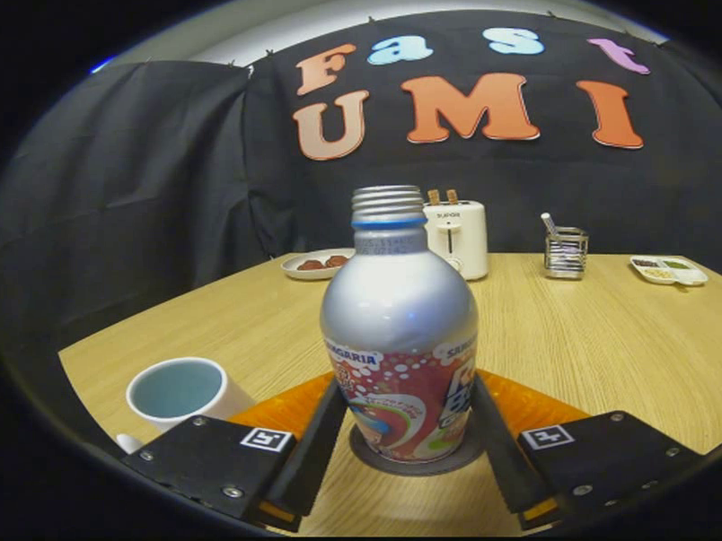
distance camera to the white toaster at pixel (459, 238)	21.0 inches.
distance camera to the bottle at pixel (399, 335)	3.9 inches.
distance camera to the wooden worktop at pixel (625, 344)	8.5 inches.
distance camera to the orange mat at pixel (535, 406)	3.6 inches.
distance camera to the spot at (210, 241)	42.7 inches.
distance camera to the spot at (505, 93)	24.3 inches.
